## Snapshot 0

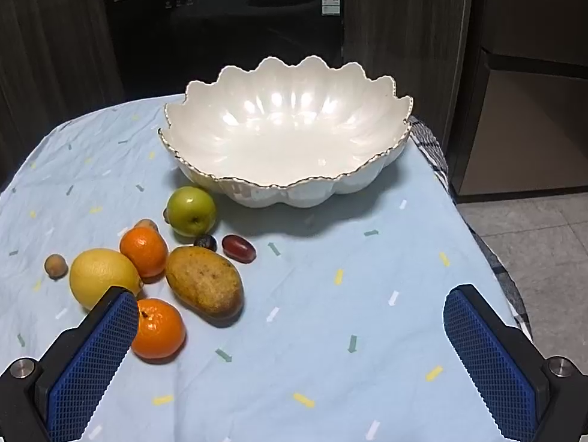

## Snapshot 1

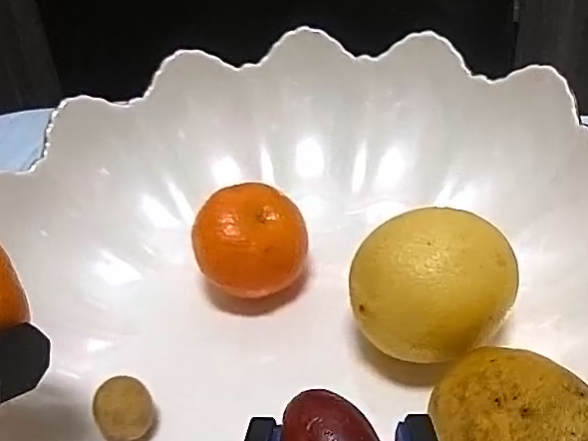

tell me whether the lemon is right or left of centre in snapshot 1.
right
